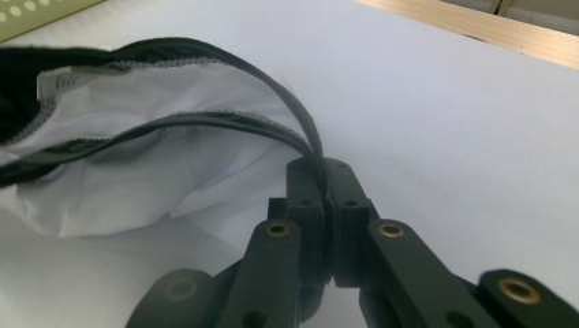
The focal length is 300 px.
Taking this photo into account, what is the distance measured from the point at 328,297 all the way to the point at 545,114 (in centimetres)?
21.4

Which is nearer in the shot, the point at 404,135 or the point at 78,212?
the point at 78,212

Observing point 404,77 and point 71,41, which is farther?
point 71,41

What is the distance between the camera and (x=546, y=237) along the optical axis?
0.17m

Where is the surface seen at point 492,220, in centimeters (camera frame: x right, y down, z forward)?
(12.0, 3.3, 17.3)

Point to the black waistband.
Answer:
[226,123]

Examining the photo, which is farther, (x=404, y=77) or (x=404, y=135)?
(x=404, y=77)

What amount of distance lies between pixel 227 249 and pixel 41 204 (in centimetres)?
9.6

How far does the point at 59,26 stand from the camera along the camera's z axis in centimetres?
33.6

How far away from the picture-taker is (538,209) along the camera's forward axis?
176mm

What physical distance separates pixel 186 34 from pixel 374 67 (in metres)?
0.20

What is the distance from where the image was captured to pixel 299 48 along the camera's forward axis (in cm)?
28.7

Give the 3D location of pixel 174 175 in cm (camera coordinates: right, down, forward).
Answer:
(-6.1, 0.6, 15.9)

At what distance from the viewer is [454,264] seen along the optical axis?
0.16m

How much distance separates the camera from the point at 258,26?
0.32 meters

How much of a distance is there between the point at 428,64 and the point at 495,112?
71 mm

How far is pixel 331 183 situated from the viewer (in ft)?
0.31

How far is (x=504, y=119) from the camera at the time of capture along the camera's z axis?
220 mm
